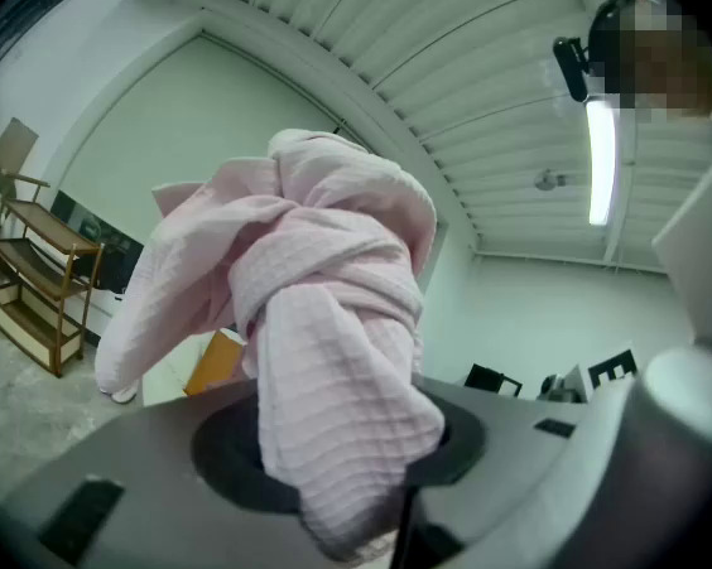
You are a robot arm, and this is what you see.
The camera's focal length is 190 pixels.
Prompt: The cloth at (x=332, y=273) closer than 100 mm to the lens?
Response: yes

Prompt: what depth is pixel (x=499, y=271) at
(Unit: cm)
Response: About 246 cm from the camera.

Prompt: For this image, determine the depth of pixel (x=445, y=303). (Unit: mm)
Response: Roughly 2403 mm.

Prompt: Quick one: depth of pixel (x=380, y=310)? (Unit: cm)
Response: 9 cm or so.

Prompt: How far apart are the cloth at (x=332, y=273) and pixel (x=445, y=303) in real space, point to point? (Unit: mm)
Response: 2617 mm

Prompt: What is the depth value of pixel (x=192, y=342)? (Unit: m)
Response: Maybe 0.79 m.

